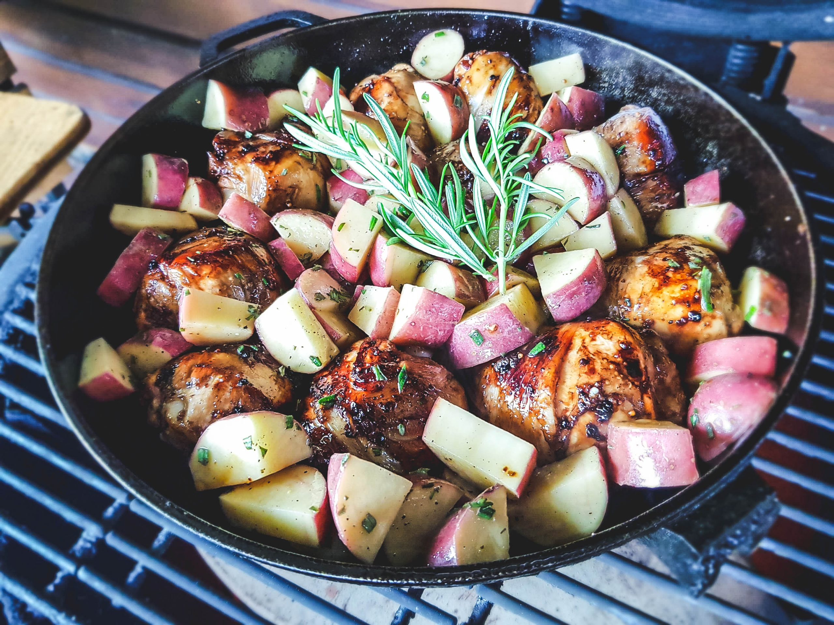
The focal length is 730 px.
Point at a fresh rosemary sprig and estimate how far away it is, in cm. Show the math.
Position in the image: (450, 191)
Edges: (284, 106), (547, 228)
Size in pixels = √((547 − 284)² + (228 − 106)²) = 290 px
Actual size ≈ 14.3 cm
Depth = focal length × actual size / size in pixels = 730 × 14.3 / 290 = 36.0 cm
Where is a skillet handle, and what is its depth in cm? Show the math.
Position in the image: (253, 31)
Edges: (200, 51), (322, 18)
Size in pixels = √((322 − 200)² + (51 − 18)²) = 126 px
Actual size ≈ 7.6 cm
Depth = focal length × actual size / size in pixels = 730 × 7.6 / 126 = 44.0 cm
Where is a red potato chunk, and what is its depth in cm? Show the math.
Position in the image: (651, 454)
Edges: (608, 444), (695, 464)
Size in pixels = √((695 − 608)² + (464 − 444)²) = 89 px
Actual size ≈ 3.7 cm
Depth = focal length × actual size / size in pixels = 730 × 3.7 / 89 = 30.3 cm
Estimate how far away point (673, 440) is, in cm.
29.9
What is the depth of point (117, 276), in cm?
37.6
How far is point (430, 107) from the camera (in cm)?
42.4
